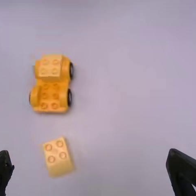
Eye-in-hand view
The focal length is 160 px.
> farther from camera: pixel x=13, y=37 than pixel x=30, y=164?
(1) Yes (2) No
(1)
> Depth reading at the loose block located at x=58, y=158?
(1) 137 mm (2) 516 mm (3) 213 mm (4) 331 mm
(3)
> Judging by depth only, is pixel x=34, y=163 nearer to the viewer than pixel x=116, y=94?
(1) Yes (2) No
(1)
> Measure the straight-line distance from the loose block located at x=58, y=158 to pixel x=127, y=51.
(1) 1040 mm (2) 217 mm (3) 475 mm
(2)
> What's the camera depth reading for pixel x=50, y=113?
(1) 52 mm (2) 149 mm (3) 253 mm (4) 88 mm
(3)
